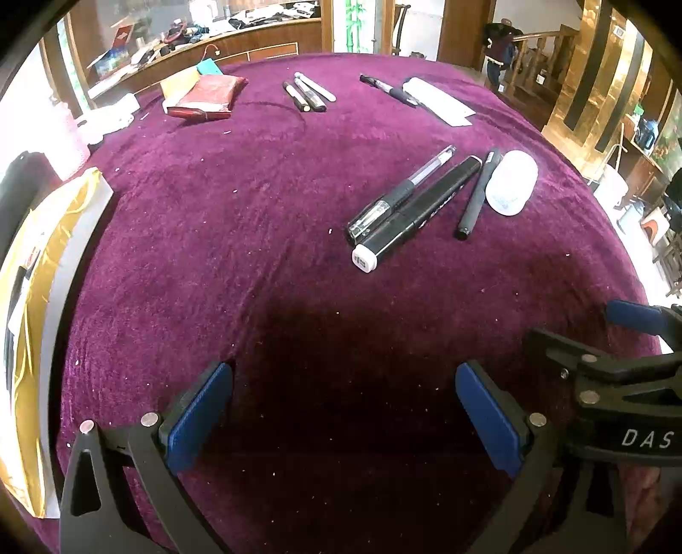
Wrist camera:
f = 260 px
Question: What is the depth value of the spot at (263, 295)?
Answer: about 13.1cm

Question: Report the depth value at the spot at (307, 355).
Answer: about 11.6cm

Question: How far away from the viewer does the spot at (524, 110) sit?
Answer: about 167.3cm

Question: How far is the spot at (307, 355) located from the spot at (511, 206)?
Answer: about 16.6cm

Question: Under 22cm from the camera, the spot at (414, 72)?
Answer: no

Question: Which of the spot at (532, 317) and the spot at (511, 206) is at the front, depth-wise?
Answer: the spot at (532, 317)

